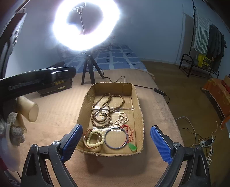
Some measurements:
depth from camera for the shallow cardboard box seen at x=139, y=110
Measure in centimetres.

26.1

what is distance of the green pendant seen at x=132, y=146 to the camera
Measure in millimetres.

222

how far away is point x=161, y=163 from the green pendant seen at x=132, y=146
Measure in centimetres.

10.8

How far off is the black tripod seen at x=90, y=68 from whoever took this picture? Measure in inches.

14.6

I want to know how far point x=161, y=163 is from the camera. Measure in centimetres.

18.4

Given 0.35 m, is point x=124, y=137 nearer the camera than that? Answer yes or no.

yes

